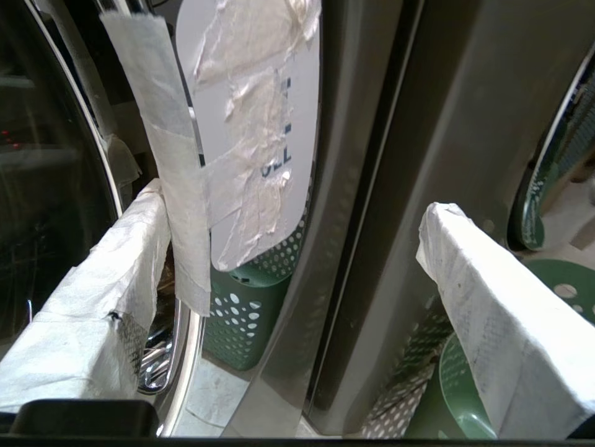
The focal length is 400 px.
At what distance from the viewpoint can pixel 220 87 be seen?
97 millimetres

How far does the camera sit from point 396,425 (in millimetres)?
558

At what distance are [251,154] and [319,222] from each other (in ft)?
0.276

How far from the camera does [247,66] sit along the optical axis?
10.2 cm

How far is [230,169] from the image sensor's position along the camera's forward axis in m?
0.113

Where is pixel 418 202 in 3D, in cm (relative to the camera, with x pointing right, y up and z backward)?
(8.0, 1.4, -28.0)

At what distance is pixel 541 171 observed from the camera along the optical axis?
29.3 cm

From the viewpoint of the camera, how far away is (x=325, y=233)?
0.674ft

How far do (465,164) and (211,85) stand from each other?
8.53 inches

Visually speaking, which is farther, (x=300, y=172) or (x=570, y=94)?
(x=570, y=94)

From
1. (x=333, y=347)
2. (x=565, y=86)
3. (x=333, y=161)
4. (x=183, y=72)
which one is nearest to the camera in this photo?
(x=183, y=72)

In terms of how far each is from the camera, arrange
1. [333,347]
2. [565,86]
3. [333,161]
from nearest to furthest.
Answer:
[333,161] → [565,86] → [333,347]

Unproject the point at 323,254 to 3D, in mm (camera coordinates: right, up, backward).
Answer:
(13, -17, -219)

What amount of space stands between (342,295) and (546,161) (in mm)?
180

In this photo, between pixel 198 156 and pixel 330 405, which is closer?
pixel 198 156

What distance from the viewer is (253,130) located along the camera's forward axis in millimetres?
114

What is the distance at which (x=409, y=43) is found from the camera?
8.09 inches

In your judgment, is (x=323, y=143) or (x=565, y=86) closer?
(x=323, y=143)

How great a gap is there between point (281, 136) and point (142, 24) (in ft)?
0.183

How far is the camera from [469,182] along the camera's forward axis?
11.11 inches

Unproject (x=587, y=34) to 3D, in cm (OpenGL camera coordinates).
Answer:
(14.6, 9.6, -21.9)

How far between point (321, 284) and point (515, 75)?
0.507 feet

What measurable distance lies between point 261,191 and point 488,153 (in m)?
0.192
